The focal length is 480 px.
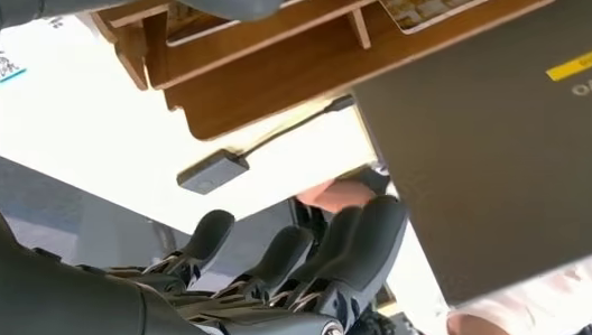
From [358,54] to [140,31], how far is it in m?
0.10

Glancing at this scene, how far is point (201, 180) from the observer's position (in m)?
0.53

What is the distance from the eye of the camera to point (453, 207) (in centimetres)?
33.1

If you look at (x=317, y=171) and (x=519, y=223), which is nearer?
(x=519, y=223)

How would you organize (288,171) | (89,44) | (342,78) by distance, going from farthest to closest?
1. (288,171)
2. (89,44)
3. (342,78)

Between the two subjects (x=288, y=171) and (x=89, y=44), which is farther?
(x=288, y=171)

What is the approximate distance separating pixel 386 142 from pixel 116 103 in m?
0.22

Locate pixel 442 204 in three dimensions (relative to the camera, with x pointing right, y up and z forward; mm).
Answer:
(102, -26, 335)

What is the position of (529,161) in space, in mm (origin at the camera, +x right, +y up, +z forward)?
(161, 4, 332)

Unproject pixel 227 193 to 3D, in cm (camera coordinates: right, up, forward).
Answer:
(-8.5, -3.2, 59.8)

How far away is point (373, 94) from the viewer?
42.0 centimetres

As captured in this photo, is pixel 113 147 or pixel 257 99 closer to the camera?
pixel 257 99

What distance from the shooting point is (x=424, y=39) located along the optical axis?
0.22m

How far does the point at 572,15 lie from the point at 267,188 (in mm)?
378

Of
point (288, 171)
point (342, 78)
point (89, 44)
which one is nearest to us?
point (342, 78)

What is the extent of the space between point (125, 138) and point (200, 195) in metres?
0.16

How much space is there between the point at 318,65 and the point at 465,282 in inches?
6.57

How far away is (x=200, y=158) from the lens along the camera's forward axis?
1.679 feet

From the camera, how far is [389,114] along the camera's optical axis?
1.312ft

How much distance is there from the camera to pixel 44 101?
357 mm

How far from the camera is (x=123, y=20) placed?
19.0 centimetres

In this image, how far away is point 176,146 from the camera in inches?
18.71

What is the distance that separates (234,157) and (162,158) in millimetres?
78
